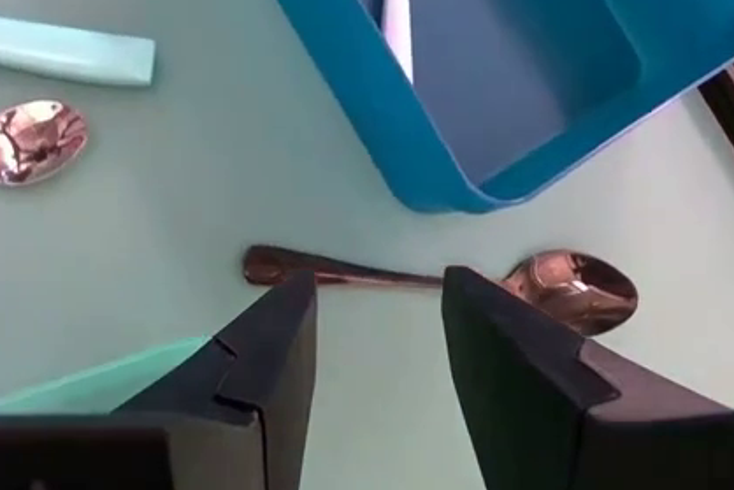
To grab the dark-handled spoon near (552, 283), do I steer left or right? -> Right, judging by the image.
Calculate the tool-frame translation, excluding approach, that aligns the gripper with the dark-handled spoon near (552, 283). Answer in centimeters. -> Move the gripper 7.9 cm to the right and 6.2 cm down.
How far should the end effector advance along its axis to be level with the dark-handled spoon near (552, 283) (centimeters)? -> Approximately 12.1 cm.
